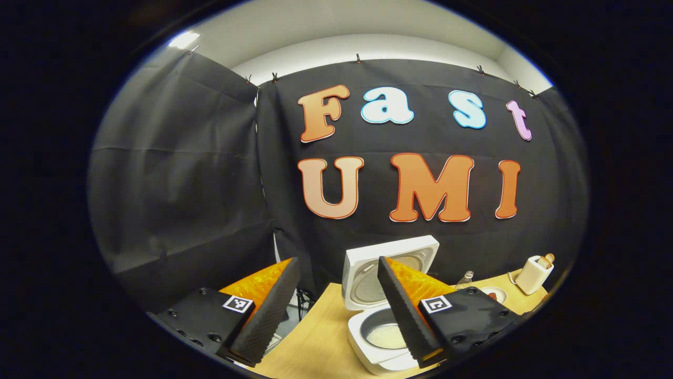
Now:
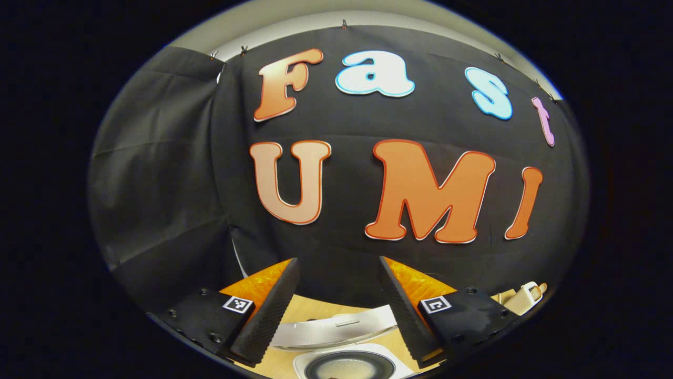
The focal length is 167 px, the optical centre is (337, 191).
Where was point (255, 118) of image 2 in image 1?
[302, 140]
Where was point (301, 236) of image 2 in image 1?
[340, 228]
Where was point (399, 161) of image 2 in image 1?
[408, 167]
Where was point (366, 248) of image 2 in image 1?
[390, 231]
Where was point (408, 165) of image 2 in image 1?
[414, 168]
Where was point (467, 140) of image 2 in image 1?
[451, 148]
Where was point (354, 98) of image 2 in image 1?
[375, 126]
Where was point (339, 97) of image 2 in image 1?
[364, 125]
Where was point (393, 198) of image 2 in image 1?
[406, 191]
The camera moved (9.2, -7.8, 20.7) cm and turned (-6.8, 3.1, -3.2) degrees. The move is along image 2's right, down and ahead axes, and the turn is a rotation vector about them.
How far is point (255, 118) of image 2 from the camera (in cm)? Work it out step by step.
Same point in image 1: (302, 140)
Lens distortion: too large to triangulate
Depth by eye ≈ 46.5 cm
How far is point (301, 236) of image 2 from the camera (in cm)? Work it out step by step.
Same point in image 1: (340, 228)
Lens distortion: too large to triangulate
Depth by eye ≈ 52.1 cm
